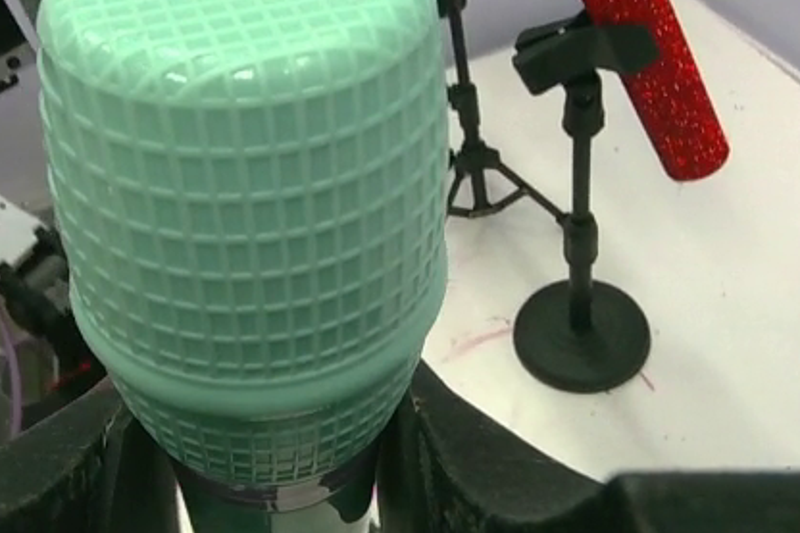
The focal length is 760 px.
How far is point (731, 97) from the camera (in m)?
0.786
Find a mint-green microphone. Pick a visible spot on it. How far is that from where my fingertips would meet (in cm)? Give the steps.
Where the fingertips would meet: pixel (280, 344), depth ≈ 14.9 cm
Mint-green microphone: pixel (243, 97), depth ≈ 6.1 cm
Ahead = object depth − fingertip depth = 6.1 − 14.9 = -8.8 cm
Right of the fingertips ≈ 0.1 cm
Down from the fingertips ≈ -3.2 cm
Straight-line distance = √(ahead² + right² + down²) = √((-8.8)² + 0.1² + (-3.2)²) = 9.4 cm
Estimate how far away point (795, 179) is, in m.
0.696
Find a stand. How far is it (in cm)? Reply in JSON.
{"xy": [581, 337], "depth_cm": 62.7}
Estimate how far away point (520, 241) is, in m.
0.730
